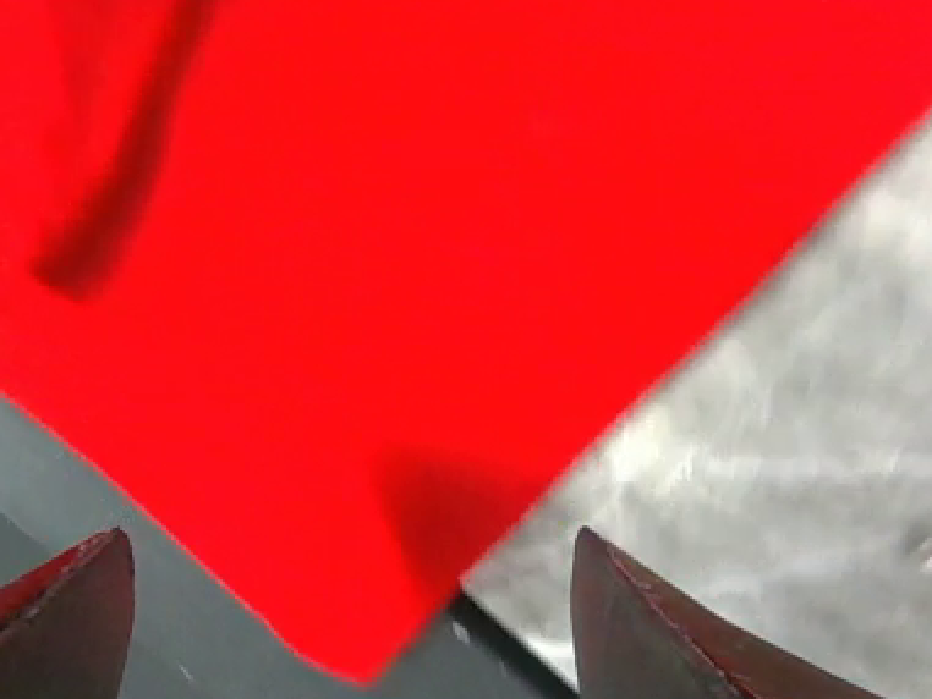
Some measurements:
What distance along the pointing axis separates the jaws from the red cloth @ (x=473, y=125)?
0.064 meters forward.

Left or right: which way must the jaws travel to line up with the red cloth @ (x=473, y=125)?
I'd say right.

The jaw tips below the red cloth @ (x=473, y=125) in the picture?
Yes.

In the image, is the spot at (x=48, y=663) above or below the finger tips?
In the image, the spot at (x=48, y=663) is below the finger tips.

